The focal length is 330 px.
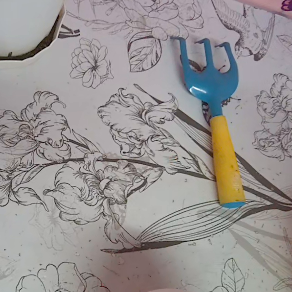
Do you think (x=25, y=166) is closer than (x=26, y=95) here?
Yes

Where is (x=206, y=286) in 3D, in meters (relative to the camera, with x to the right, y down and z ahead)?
(0.060, 0.142, 0.381)

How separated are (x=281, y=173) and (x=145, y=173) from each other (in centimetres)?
19.2

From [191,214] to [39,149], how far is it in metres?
0.186

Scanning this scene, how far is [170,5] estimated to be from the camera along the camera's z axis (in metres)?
0.501

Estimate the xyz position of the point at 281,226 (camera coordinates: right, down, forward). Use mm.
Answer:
(152, 92, 458)

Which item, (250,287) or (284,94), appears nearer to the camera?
(250,287)

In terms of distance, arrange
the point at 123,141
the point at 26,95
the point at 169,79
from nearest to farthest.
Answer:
the point at 26,95
the point at 123,141
the point at 169,79

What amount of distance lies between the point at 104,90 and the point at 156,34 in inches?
4.73

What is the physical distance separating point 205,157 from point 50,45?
0.225 metres

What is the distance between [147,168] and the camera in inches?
15.56

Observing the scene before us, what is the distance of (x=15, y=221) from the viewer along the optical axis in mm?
300

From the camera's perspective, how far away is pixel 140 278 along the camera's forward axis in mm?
346

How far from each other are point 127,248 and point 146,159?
10.0cm

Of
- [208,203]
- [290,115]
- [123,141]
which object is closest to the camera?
[123,141]

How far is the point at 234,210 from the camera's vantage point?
43.3 centimetres

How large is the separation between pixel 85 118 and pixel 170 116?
0.112m

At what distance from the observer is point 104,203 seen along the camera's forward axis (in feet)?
1.160

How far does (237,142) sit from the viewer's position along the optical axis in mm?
471

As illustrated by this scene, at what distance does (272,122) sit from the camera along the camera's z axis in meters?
0.513

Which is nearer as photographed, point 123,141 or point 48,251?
point 48,251

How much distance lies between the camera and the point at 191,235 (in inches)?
15.47

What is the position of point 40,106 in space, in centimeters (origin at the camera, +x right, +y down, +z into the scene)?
(-11.6, -4.2, 35.4)
